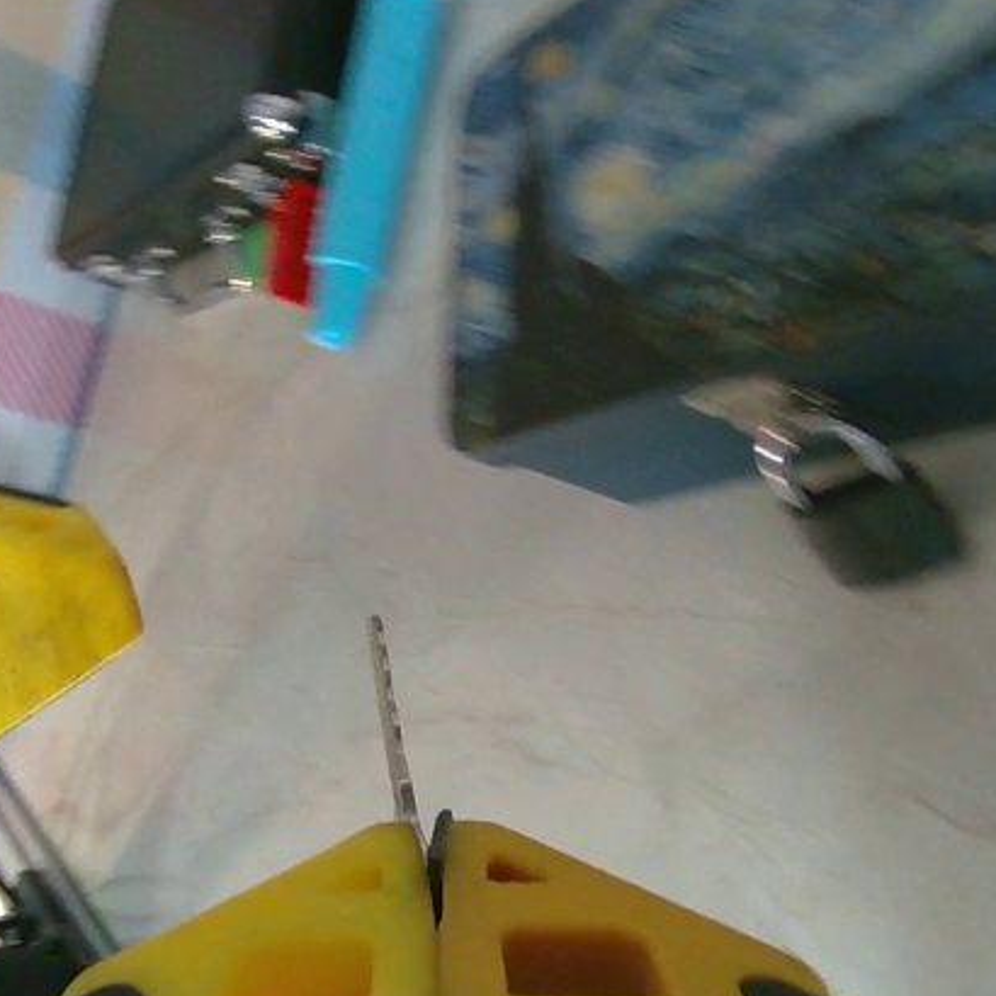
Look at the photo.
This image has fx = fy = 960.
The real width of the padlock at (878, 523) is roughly three centimetres.
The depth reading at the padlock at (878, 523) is twenty-two centimetres.
